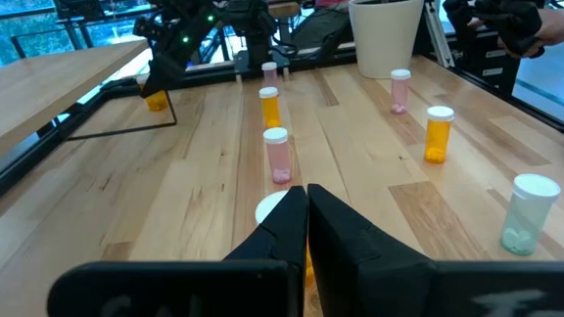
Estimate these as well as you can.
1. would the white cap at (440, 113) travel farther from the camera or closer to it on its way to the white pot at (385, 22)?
farther
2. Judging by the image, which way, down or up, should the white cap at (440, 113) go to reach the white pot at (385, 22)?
up
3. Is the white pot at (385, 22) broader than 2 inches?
yes
